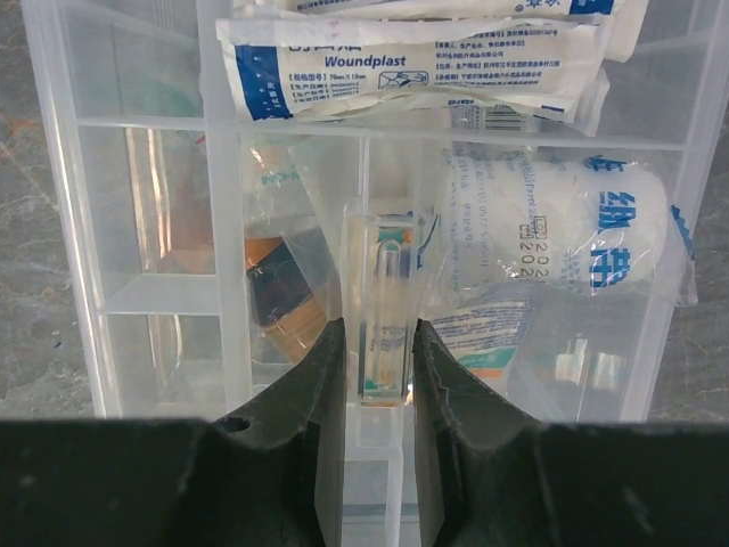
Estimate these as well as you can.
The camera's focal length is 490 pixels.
(1) depth from camera for the spot at pixel (27,237)
Answer in centimetres. Format: JSON
Solution: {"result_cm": 25.0}
(2) depth from camera for the spot at pixel (29,137)
Answer in centimetres. Format: JSON
Solution: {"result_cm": 23.5}
(3) depth from camera for the spot at pixel (144,152)
Answer in centimetres. Format: JSON
Solution: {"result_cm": 24.5}
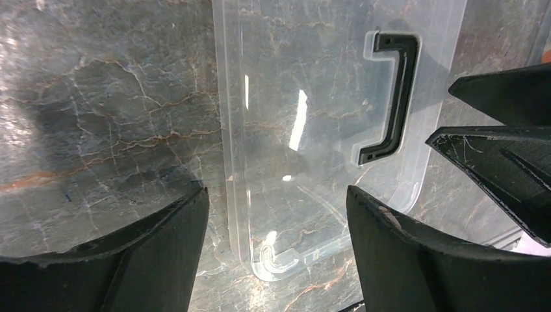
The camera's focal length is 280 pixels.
(4) depth from camera for the spot at pixel (179,269)
Answer in centimetres. Format: JSON
Solution: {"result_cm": 10.4}
(5) depth from camera for the spot at pixel (342,165)
Answer in centimetres. Format: JSON
Solution: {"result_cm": 21.0}
(6) depth from camera for the spot at pixel (287,258)
Answer in centimetres. Format: JSON
Solution: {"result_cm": 21.3}
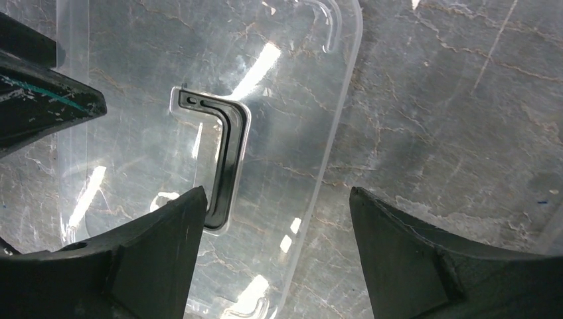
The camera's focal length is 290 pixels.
(7) depth from camera for the spot at pixel (228,267)
Answer in centimetres. Format: JSON
Solution: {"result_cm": 20.7}
(8) depth from camera for the spot at pixel (59,226)
Answer in centimetres. Format: JSON
Solution: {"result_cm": 23.5}
(9) depth from camera for the spot at pixel (153,154)
Answer in centimetres. Format: JSON
Solution: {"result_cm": 19.7}
